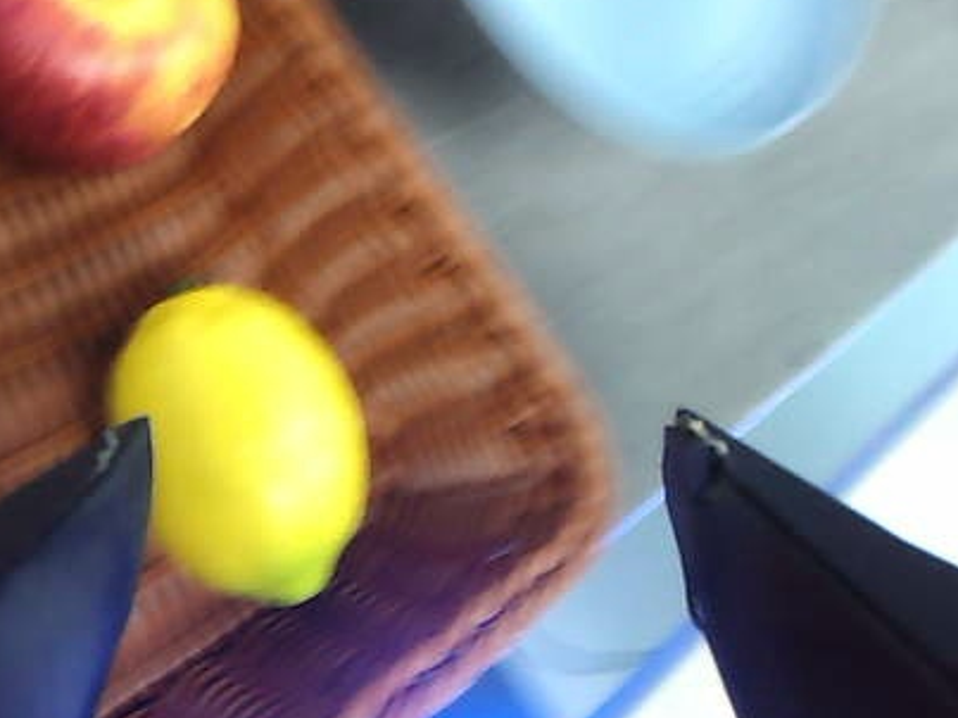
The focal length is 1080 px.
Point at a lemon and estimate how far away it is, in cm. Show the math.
Pixel: (243, 391)
Opposite edges: (188, 291), (306, 597)
Apparent span = √((306 - 188)² + (597 - 291)²) = 328 px
Real span ≈ 7.9 cm
Distance from the camera = focal length · real span / apparent span = 1080 · 7.9 / 328 = 26.0 cm
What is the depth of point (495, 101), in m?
0.406
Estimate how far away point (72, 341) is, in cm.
29.4
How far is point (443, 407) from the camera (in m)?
0.306
